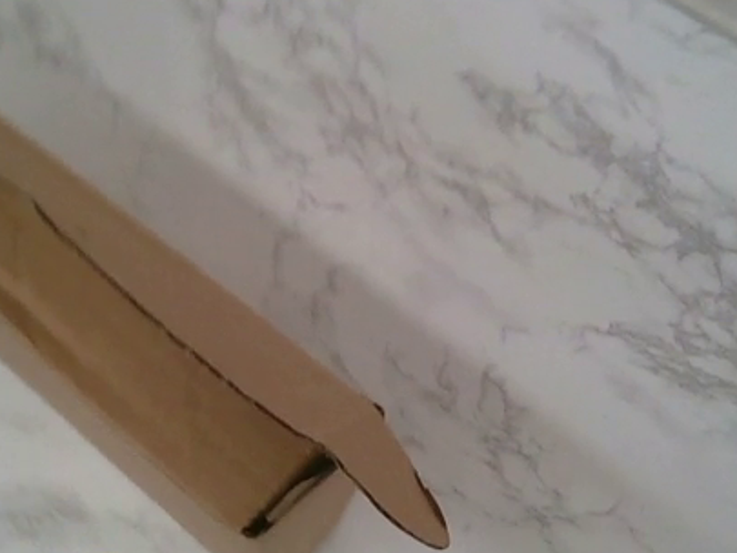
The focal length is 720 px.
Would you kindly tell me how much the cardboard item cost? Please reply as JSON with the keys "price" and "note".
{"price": null, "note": "The price can't be told from the photo."}
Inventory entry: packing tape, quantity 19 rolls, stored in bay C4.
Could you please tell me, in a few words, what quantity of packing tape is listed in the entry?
19 rolls
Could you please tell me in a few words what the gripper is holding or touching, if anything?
No gripper or grasp is visible.
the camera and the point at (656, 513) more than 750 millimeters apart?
No
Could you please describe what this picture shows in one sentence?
A brown cardboard box with an open flap sits on a white surface with a grey marble pattern, casting a soft shadow.
